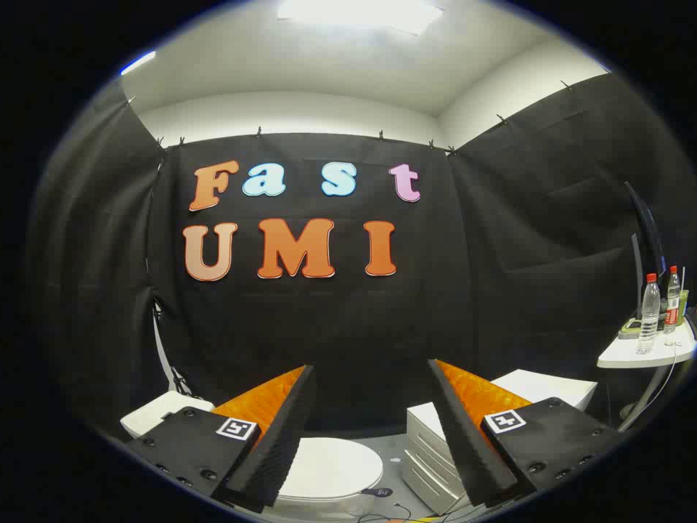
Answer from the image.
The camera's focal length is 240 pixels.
### Figure out whether the spot at pixel x=540, y=154 or the spot at pixel x=244, y=157 is nearer the camera. Tell me briefly.
That's the spot at pixel x=540, y=154.

### How far does the spot at pixel x=441, y=308 lie from the point of view of this shot (metres)? Tell me briefly.
Around 1.20 m.

### For this image, determine the depth of the spot at pixel x=284, y=329. Report lengths in metres. Tell me briefly.
It's about 1.11 m away.

### Less than 2 m between the lens and the spot at pixel x=441, y=157? Yes or no?
Yes

